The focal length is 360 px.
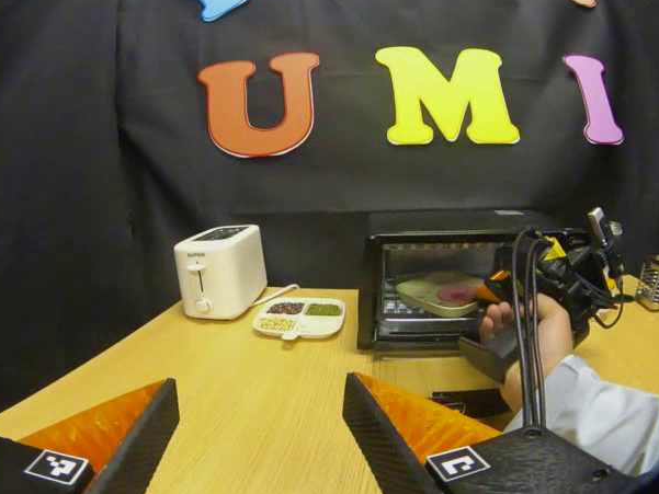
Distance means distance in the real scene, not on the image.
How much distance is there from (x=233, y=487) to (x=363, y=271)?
1.079ft

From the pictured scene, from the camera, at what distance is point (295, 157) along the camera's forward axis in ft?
2.497

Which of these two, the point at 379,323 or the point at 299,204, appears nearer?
the point at 379,323

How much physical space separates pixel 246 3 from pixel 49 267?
2.920ft

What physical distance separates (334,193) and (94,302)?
63.7cm

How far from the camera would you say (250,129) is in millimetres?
756

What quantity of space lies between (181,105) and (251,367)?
2.284 feet

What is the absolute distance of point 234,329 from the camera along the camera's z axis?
1.818 ft

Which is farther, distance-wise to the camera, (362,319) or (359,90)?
(359,90)

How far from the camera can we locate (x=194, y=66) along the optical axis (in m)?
0.728

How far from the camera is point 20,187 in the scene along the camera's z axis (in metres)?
0.494

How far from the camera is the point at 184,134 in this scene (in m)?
0.750

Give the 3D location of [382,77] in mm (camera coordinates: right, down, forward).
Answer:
(138, -436, 715)

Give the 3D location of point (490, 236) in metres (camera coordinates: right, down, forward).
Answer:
(0.206, -0.014, 0.413)

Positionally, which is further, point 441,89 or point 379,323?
point 441,89

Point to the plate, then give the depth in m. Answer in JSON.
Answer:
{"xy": [436, 294], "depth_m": 0.522}

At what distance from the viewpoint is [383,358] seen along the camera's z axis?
463 millimetres

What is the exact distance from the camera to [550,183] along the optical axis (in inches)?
27.84

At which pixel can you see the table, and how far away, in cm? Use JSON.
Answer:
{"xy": [245, 479], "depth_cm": 24.4}
